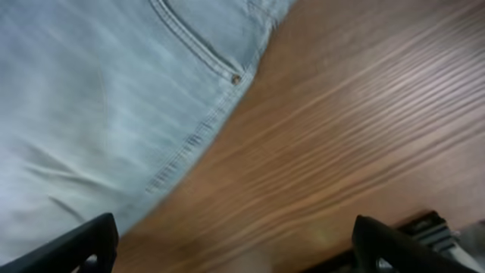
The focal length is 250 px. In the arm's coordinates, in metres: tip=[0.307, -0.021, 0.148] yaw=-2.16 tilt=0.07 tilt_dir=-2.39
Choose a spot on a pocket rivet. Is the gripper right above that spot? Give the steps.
Pocket rivet: pixel (236, 79)
Spot straight below the gripper: (229, 100)
Gap right in the picture: about 0.007 m
Gap up in the picture: about 0.020 m
Picture right, in the arm's axes = (cos(yaw), sin(yaw)) = (cos(-2.16), sin(-2.16)) = (-0.556, -0.831)
Picture up, in the arm's axes = (-sin(yaw), cos(yaw)) = (0.831, -0.556)
Move = gap right * picture right + gap up * picture up = 0.007 * (-0.556, -0.831) + 0.020 * (0.831, -0.556) = (0.013, -0.017) m
Target = tip + move = (0.307, -0.021) + (0.013, -0.017) = (0.320, -0.038) m
Distance to move = sqrt(0.013^2 + (-0.017)^2) = 0.021 m
Lined up (within 0.02 m)? 0.021 >= 0.02, so no
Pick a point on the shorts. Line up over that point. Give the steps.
Shorts: pixel (99, 99)
Spot straight below the gripper: (229, 100)
Gap right in the picture: about -0.124 m
Gap up in the picture: about 0.002 m
Picture right, in the arm's axes = (cos(yaw), sin(yaw)) = (cos(-2.16), sin(-2.16)) = (-0.556, -0.831)
Picture up, in the arm's axes = (-sin(yaw), cos(yaw)) = (0.831, -0.556)
Move = gap right * picture right + gap up * picture up = -0.124 * (-0.556, -0.831) + 0.002 * (0.831, -0.556) = (0.071, 0.102) m
Target = tip + move = (0.307, -0.021) + (0.071, 0.102) = (0.378, 0.081) m
Distance to move = sqrt(0.071^2 + 0.102^2) = 0.124 m
Lined up to begin with (within 0.02 m)? 0.124 >= 0.02, so no
